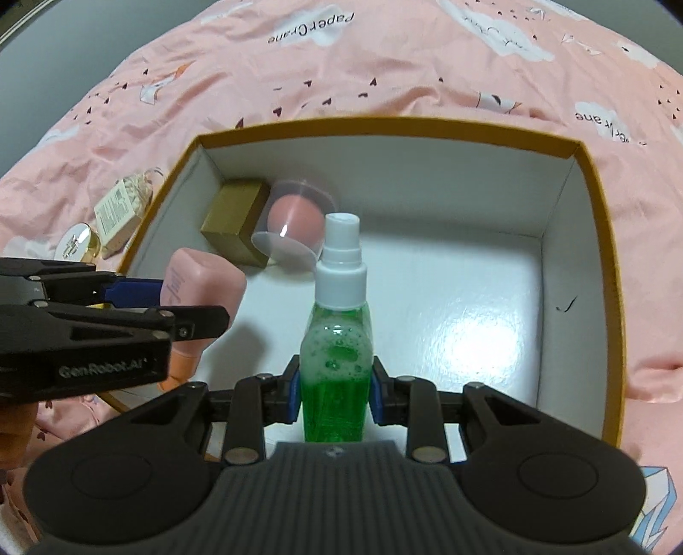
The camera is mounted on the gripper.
Roughly how far is the spot at (181, 95) from the spot at (191, 188) in the actual scene?
26.0 cm
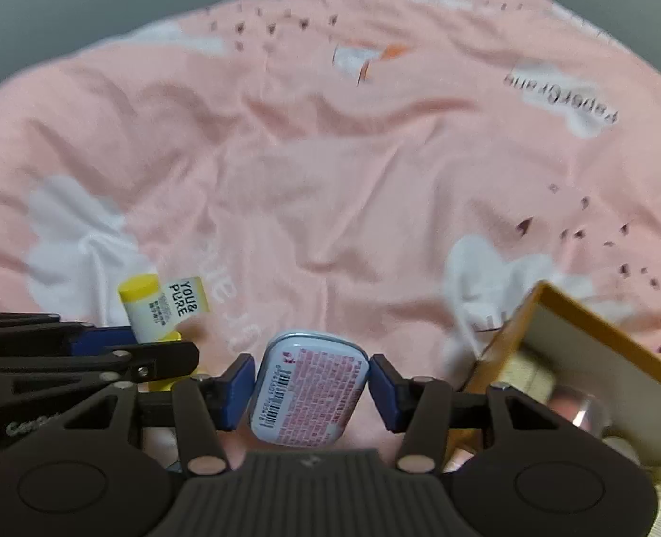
Roughly how far is the spot at (44, 406) from the spot at (437, 44) in the actual scene?
56.5 cm
